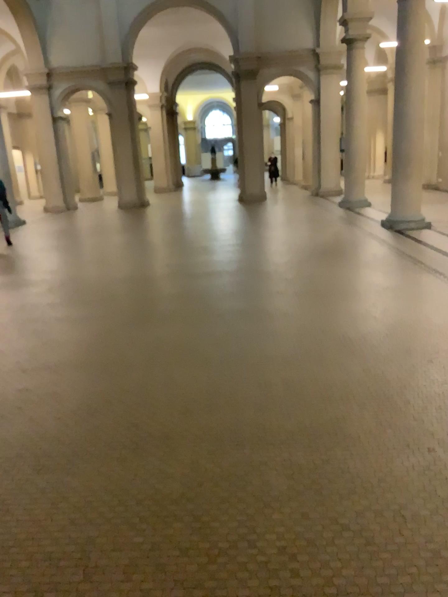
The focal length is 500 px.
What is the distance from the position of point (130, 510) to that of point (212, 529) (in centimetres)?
40

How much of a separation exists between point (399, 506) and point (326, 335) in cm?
213

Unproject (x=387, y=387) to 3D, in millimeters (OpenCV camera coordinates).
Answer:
(1078, 625, 3291)

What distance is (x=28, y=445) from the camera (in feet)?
9.37

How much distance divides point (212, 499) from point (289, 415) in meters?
0.88

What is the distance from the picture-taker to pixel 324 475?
242cm

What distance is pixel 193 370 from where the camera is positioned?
3723 mm

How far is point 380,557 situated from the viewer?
1.93m

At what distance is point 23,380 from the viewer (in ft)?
12.2

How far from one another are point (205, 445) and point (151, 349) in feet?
5.04

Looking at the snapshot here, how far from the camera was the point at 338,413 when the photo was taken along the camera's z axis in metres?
3.01

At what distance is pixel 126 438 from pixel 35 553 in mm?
871

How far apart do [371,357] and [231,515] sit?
78.4 inches

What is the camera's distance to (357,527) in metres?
2.08

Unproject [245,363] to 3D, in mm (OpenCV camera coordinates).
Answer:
(167, 544, 3797)

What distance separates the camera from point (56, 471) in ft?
8.50

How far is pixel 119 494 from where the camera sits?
7.78ft

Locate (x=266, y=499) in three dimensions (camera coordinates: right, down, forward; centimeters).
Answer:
(20, 94, 228)
